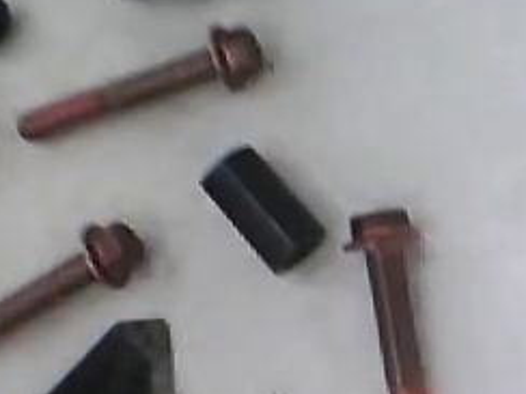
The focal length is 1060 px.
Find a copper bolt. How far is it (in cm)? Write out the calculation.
Pixel: (236, 59)
Edges: (44, 105), (261, 50)
Span in the image = sqrt((261 - 44)**2 + (105 - 50)**2) = 224 px
True span ~ 7.1 cm
Depth = focal length * true span / span in the image = 1060 * 7.1 / 224 = 33.6 cm
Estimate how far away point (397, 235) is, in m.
0.29
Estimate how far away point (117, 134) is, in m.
0.33
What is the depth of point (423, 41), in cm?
32.5
